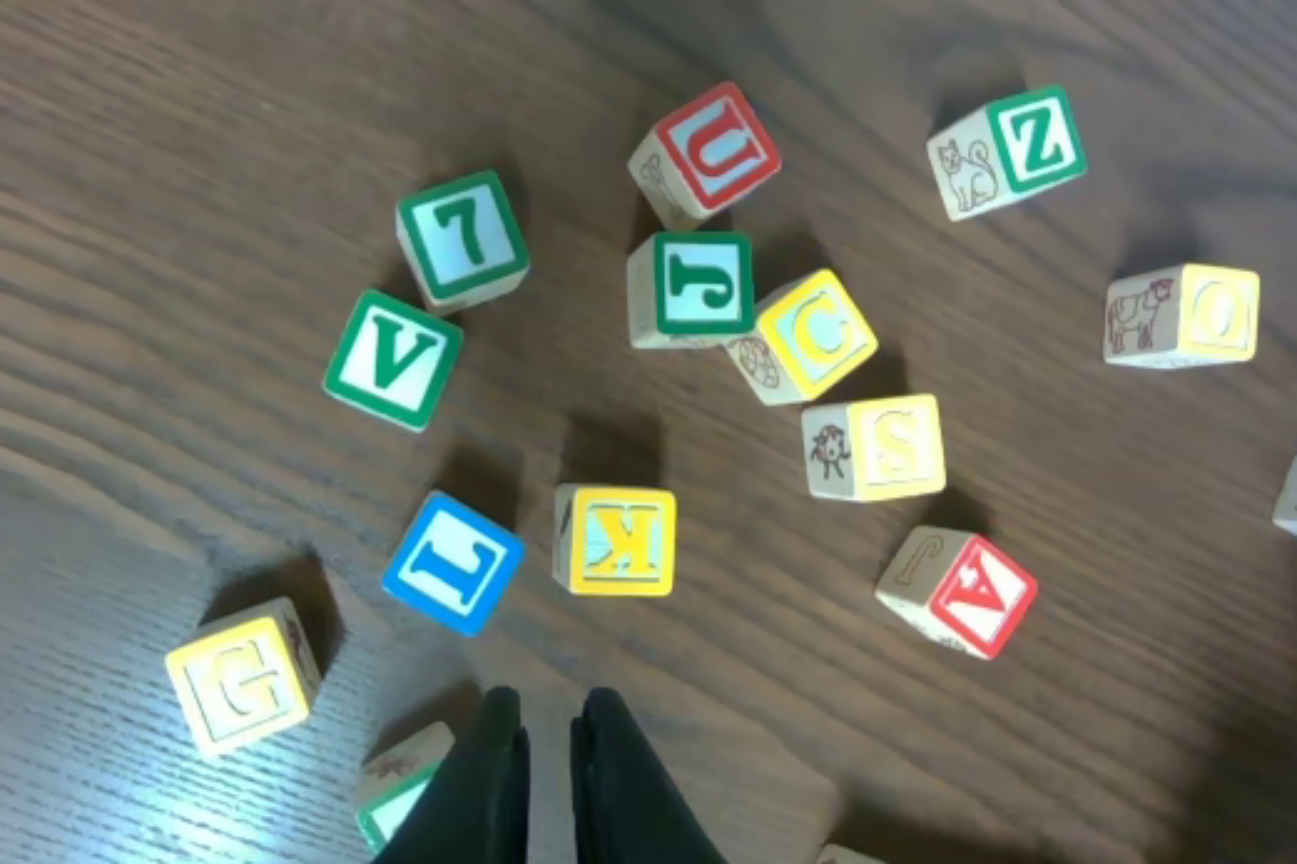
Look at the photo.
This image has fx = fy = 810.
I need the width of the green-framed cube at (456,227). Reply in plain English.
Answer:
The real width of the green-framed cube at (456,227) is roughly 0.031 m.
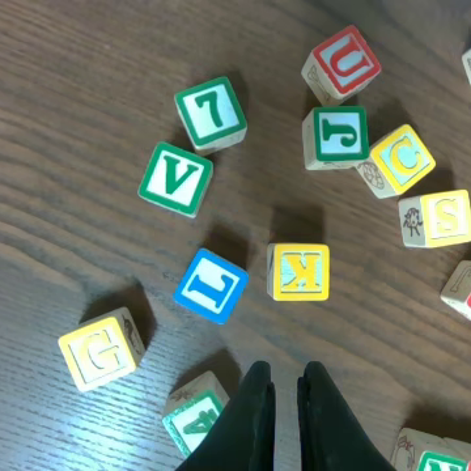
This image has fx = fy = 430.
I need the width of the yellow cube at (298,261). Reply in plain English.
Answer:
The real width of the yellow cube at (298,261) is roughly 0.033 m.
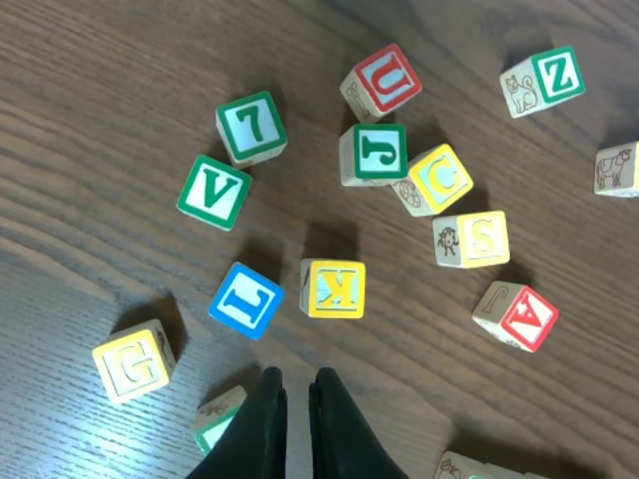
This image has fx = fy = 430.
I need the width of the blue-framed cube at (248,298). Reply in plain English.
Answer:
The real width of the blue-framed cube at (248,298) is roughly 0.031 m.
